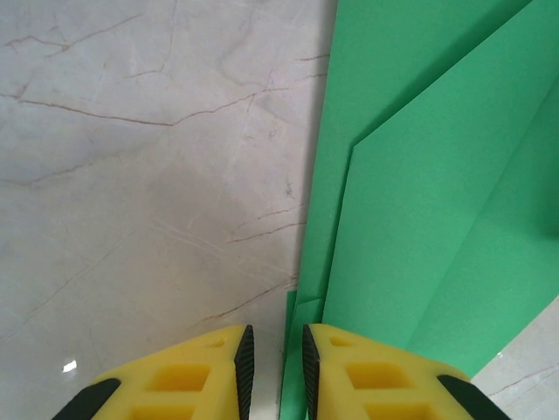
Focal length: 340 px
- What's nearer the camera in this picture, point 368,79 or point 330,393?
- Point 330,393, by the look of it.
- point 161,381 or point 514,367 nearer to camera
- Point 161,381 is in front.
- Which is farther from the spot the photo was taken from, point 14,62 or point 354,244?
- Point 354,244 sits farther back.
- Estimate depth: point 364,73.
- About 8.7 cm from the camera.
